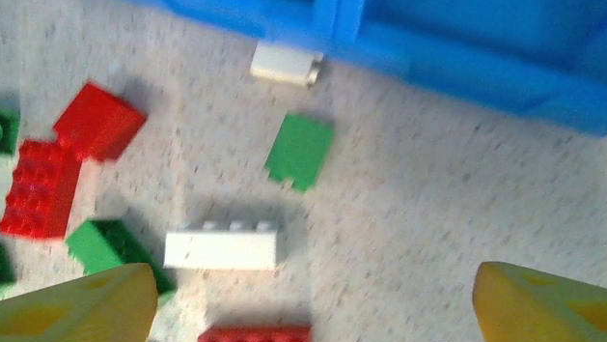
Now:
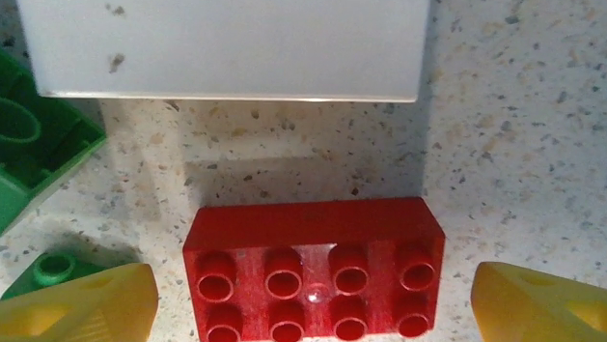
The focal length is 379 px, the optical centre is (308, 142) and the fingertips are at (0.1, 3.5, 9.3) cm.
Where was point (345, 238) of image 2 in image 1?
[266, 336]
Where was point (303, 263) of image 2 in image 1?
out of view
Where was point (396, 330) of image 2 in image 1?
out of view
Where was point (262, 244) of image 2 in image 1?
[231, 338]
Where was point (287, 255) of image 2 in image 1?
out of view
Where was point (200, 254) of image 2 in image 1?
[203, 341]
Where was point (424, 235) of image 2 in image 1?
[299, 334]
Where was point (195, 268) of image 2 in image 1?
out of view
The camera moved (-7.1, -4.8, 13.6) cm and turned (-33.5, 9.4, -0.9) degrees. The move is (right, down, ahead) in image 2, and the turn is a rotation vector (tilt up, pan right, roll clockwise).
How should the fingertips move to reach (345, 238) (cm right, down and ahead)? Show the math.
Same point in image 1: (266, 336)
Lens distortion: small
With the camera's turn undone = (266, 336) rotated by (33.5, -9.4, 0.9) degrees = (206, 100)
Shift in x = 206 - 345 = -139 px
Pixels from centre = 206 - 308 = -102 px
Depth = (focal length * move right - pixels from centre * move ahead) / shift = (379 * (-7.1) - (-102) * 13.6) / (-139) = (-2690.9 - (-1387.2)) / (-139) = -1303.7 / (-139) = 9.4 cm
Right of the camera = (x - centre x) * depth / focal length = (345 - 308) * 9.4 / 379 = 0.9 cm
Down from the camera = (y - centre y) * depth / focal length = (238 - 142) * 9.4 / 379 = 2.4 cm
Offset = (right, down, depth) - fingertips = (0.9, 2.4, 9.4) - (0.1, 3.5, 9.3) = (0.8, -1.1, 0.1) cm
If I closed now, would that point be between the fingertips? maybe
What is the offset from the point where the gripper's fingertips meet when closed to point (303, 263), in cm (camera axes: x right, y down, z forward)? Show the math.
Same point in image 1: out of view, so can't triangulate
Depth by eye: about 9.3 cm
Right of the camera = (x - centre x) * depth / focal length = (303 - 308) * 9.3 / 379 = -0.1 cm
Down from the camera = (y - centre y) * depth / focal length = (263 - 142) * 9.3 / 379 = 3.0 cm
Offset = (right, down, depth) - fingertips = (-0.1, 3.0, 9.3) - (0.1, 3.5, 9.3) = (-0.2, -0.5, 0.0) cm
If I closed now, would that point be between the fingertips? yes
